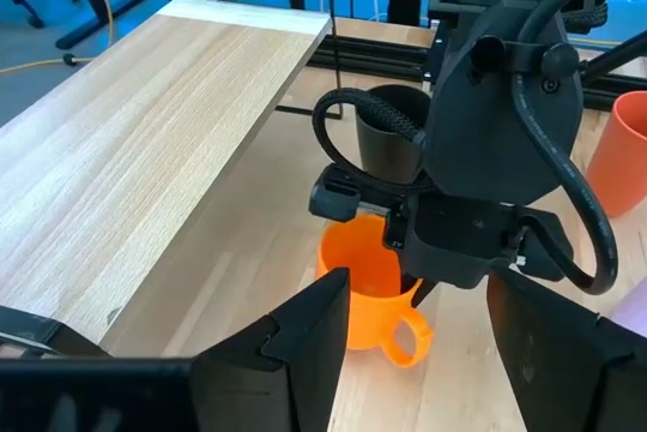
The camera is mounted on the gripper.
(1) Which sideways direction should the gripper take to stay clear of the orange mug located at (350, 250)?
Solution: Right.
(2) Is the black cup located at (391, 156) displaced by at most 30 mm from the gripper's pointing axis? Yes or no?
Solution: Yes.
(3) Looking through the camera, how would the handle located at (404, 359) have to move, left/right, up/down and forward/back, to end up at the black cup located at (391, 156)?
Solution: Left: 11 mm / up: 181 mm / forward: 32 mm.
(4) To place the orange mug located at (350, 250) at the black cup located at (391, 156), would a person move it down or up in the picture?
Solution: Up.
